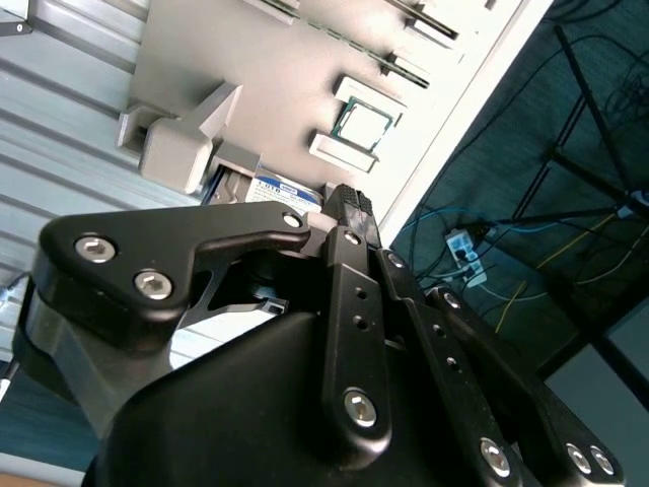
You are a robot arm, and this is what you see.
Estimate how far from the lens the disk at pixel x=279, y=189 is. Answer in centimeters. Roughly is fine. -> 32 cm
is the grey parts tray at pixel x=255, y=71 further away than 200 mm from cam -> Yes
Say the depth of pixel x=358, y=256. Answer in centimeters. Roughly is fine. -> 12 cm
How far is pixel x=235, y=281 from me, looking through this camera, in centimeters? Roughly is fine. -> 11 cm
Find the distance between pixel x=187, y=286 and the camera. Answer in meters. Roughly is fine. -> 0.08 m
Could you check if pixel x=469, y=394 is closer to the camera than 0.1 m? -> Yes
